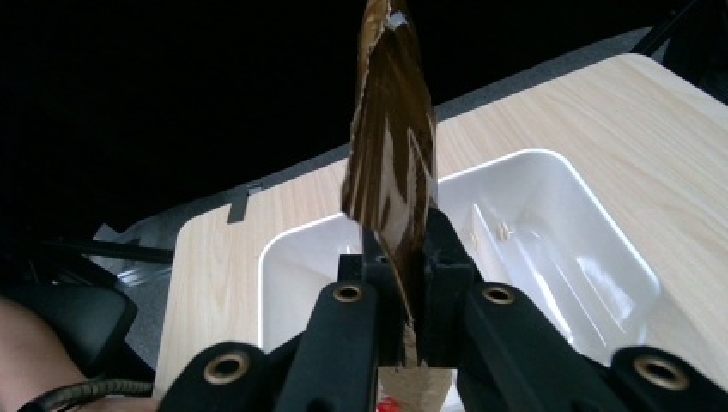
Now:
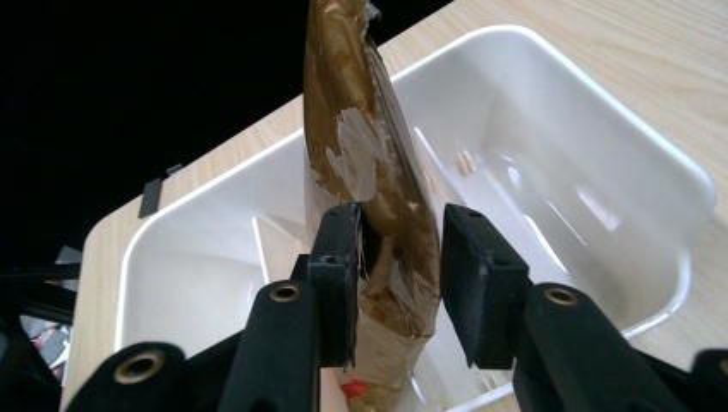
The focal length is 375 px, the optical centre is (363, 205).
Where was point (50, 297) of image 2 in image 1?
[80, 269]
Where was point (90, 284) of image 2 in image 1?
[182, 270]
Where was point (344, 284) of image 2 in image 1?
on the gripper
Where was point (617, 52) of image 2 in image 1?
[627, 167]
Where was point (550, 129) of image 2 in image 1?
[569, 223]
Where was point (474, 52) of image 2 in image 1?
[524, 162]
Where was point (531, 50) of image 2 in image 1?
[563, 171]
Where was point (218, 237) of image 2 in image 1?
[316, 255]
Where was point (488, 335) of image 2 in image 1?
on the gripper
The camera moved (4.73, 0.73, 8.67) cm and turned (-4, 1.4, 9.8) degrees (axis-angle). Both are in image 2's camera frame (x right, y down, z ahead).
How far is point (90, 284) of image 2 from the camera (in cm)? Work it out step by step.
In image 1: (182, 270)
Lens distortion: small
Corrected for the turn = (182, 270) rotated by (4, -1.4, -9.8) degrees = (184, 275)
Shift in x = 184 − 90 = 94 px
Pixels from centre = 184 − 363 = -179 px
Depth = (focal length × move right − pixels from centre × move ahead) / shift = (375 × 4.73 − (-179) × 8.67) / 94 = (1773.75 − (-1551.93)) / 94 = 3325.68 / 94 = 35.4 cm
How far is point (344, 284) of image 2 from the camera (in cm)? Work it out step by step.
In image 1: it moves with the camera, so can't triangulate
Depth ≈ 7.2 cm
